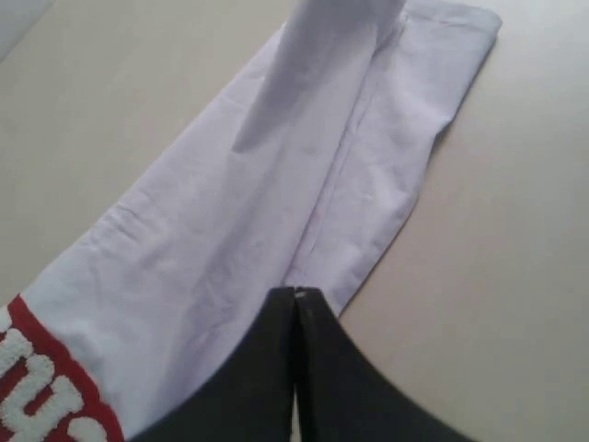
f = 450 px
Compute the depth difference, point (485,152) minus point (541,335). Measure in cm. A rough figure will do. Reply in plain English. Measured from the camera, point (485,152) sits behind point (541,335) by 6 cm.
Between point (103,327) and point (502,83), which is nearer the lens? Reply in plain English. Weighing point (502,83) against point (103,327) for camera distance, the nearer is point (103,327).
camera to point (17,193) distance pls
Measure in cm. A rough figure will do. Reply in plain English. In this image, the depth of point (17,193) is roughly 41 cm.
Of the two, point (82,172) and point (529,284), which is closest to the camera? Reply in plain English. Comparing point (82,172) with point (529,284), the nearer to the camera is point (529,284).
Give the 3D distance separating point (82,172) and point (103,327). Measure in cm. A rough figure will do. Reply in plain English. A straight line from point (82,172) to point (103,327) would be 18 cm long.
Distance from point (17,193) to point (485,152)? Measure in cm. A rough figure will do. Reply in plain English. The actual distance between point (485,152) and point (17,193) is close to 39 cm.
